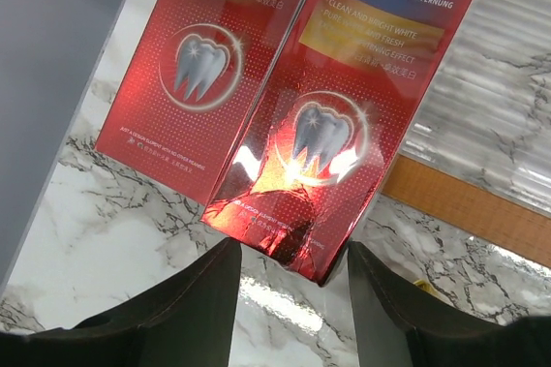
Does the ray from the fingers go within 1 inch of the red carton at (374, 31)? no
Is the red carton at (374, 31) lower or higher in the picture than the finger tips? higher
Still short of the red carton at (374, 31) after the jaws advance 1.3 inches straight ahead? yes
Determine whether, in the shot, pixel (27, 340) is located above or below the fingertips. below
